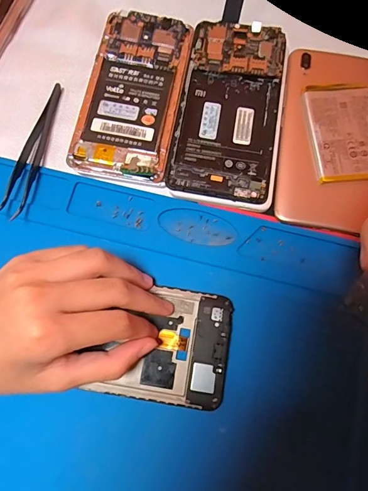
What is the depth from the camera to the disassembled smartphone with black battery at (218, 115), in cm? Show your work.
Opposite edges: (238, 24), (217, 203)
Physical size across the line of sight ≈ 13.7 cm
Size in the image = √((238 − 217)² + (203 − 24)²) = 180 px
Focal length ≈ 360 px
Distance = focal length × physical size ÷ size in the image = 360 × 13.7 ÷ 180 = 27.4 cm
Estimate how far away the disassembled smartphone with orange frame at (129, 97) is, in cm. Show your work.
Opposite edges: (148, 14), (113, 179)
Physical size across the line of sight ≈ 13.0 cm
Size in the image = √((148 − 113)² + (179 − 14)²) = 169 px
Distance = focal length × physical size ÷ size in the image = 360 × 13.0 ÷ 169 = 27.7 cm
